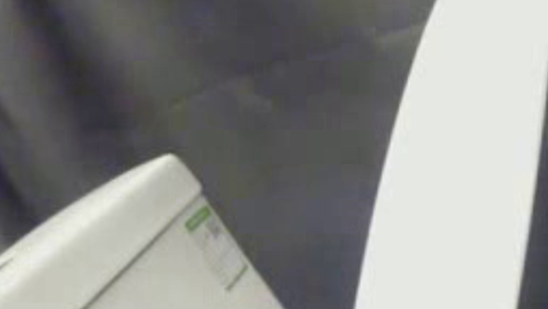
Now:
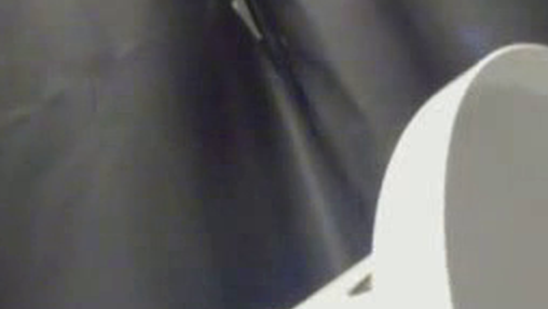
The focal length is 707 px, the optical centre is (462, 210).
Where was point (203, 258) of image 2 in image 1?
out of view
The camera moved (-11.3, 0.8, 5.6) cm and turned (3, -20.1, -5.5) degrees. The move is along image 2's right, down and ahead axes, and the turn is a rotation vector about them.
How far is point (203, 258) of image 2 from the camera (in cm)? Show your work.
Match in image 1: out of view, so can't triangulate
Depth ≈ 56.5 cm
